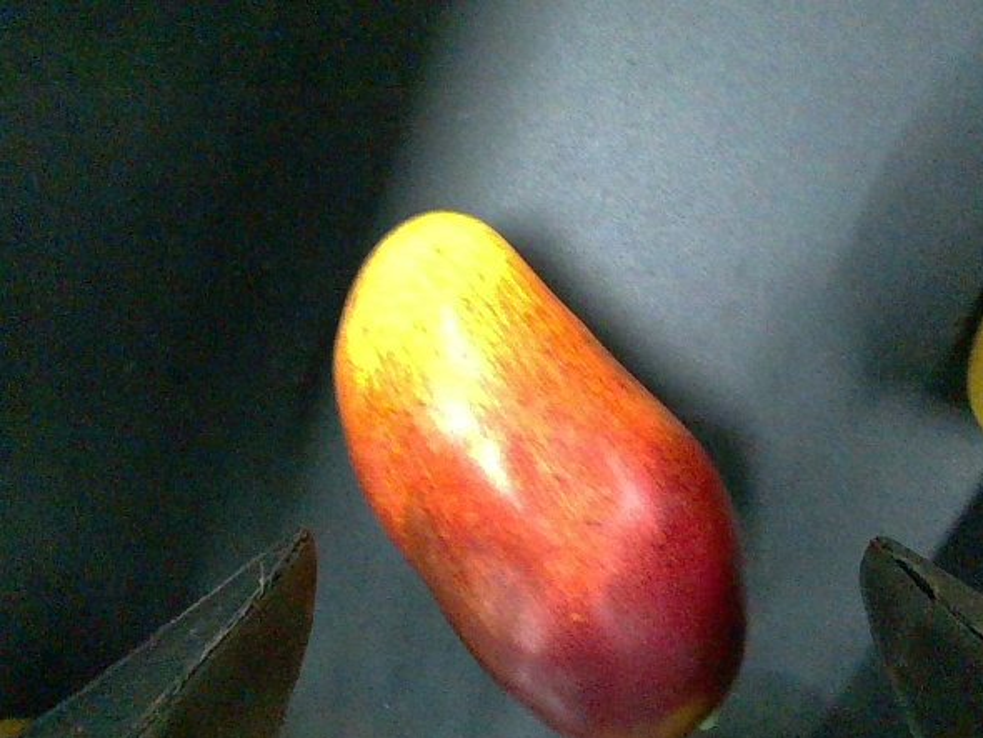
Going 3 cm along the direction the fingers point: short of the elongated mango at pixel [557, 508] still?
No.

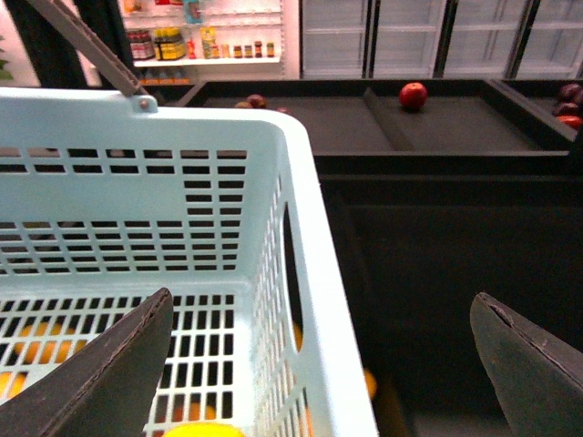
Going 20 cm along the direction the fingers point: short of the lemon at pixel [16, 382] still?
No.

